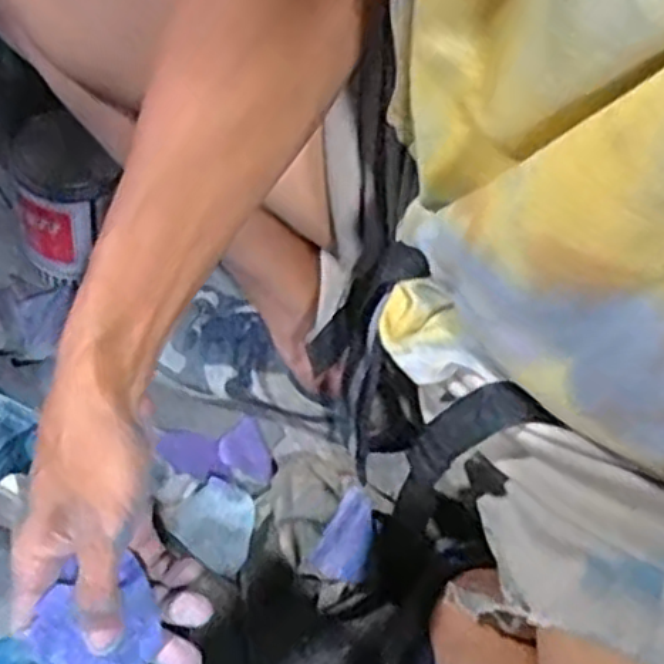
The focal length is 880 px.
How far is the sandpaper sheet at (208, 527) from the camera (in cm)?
69.0
